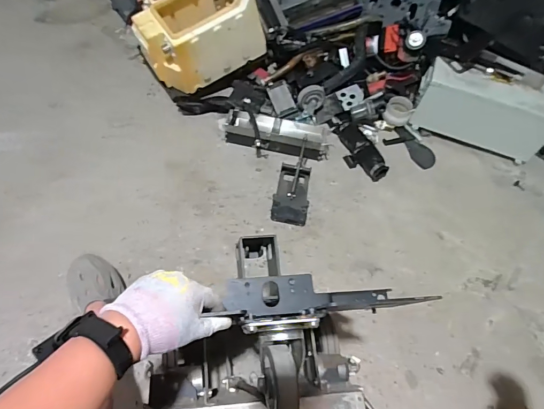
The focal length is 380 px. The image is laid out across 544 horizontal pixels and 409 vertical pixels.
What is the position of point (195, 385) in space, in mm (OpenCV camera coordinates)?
(-143, 335, 674)

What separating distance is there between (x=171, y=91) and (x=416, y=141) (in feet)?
3.05

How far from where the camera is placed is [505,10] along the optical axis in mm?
1363

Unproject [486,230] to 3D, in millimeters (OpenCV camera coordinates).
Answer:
(662, 84, 1225)

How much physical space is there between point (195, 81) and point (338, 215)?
703 millimetres

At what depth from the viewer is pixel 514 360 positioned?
1.00m

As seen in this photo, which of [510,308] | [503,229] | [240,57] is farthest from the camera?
[240,57]

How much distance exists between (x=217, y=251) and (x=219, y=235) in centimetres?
6.0

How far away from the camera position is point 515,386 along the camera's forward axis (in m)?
0.94

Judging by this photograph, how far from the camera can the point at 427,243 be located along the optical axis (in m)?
1.17

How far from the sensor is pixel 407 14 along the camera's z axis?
1.48 m

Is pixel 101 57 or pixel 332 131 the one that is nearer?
pixel 332 131

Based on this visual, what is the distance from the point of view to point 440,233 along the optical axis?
120.0cm

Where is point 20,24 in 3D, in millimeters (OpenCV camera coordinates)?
(-1140, -809, 1684)

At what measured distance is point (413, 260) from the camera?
113.2cm

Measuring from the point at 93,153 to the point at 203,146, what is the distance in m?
0.36

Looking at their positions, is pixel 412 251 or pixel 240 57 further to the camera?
pixel 240 57

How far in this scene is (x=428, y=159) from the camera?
138.5 cm

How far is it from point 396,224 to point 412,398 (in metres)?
0.51

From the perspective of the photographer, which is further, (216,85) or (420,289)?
(216,85)

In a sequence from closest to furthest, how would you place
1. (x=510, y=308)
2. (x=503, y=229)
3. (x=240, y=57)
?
(x=510, y=308) → (x=503, y=229) → (x=240, y=57)

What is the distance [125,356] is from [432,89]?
130.8cm

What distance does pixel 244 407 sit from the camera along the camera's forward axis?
0.64 m
